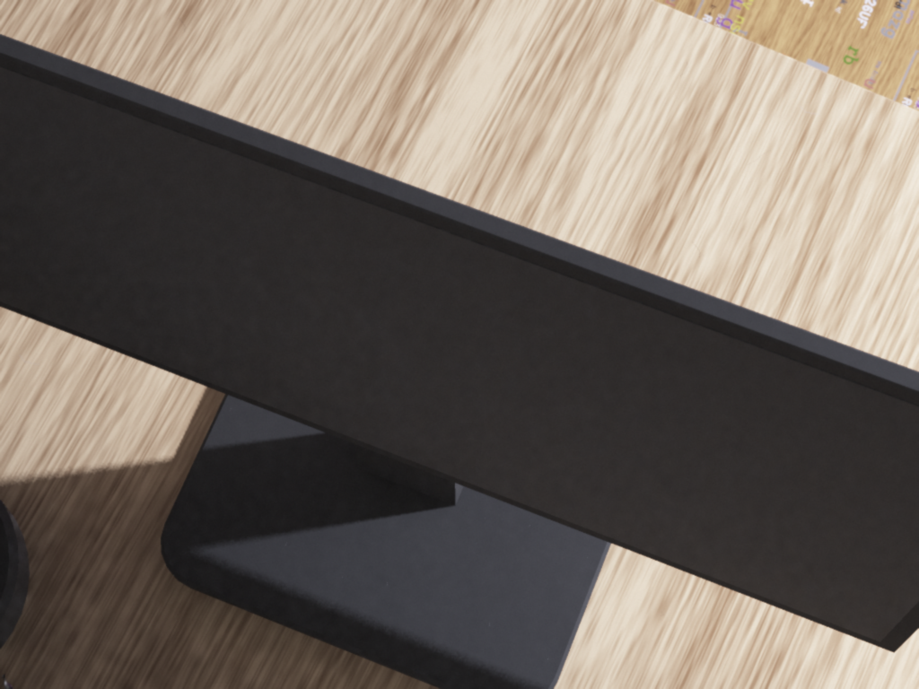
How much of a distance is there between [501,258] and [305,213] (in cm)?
7.9

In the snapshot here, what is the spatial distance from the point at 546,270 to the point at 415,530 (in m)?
0.385

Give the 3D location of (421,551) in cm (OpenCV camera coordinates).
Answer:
(-2.0, 10.7, 104.2)

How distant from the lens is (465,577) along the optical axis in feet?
3.402

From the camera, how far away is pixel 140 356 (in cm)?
98.8

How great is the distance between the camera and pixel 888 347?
42.95 inches

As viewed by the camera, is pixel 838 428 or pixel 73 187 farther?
pixel 73 187

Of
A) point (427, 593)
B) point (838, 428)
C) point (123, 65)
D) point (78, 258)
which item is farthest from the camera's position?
point (123, 65)

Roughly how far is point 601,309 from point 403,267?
8.1 centimetres

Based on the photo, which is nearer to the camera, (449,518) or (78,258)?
(78,258)

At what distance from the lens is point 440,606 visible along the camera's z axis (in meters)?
1.032

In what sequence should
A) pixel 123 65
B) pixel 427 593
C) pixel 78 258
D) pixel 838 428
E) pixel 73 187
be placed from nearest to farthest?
pixel 838 428
pixel 73 187
pixel 78 258
pixel 427 593
pixel 123 65

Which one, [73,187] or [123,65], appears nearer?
[73,187]

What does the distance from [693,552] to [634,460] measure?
0.105 meters

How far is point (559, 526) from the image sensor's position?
1.046 metres

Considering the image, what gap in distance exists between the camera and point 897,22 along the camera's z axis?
1903 mm

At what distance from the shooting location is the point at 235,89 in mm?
1146

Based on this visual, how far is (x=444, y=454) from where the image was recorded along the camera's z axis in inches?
36.77

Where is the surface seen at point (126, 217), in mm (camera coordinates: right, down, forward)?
(-134, -51, 805)

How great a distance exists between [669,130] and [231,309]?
36.6cm

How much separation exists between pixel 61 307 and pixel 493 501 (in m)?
0.248

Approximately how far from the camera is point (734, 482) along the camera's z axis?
2.653 feet

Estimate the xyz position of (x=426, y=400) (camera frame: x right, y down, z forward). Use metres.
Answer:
(-0.014, 0.024, 0.870)
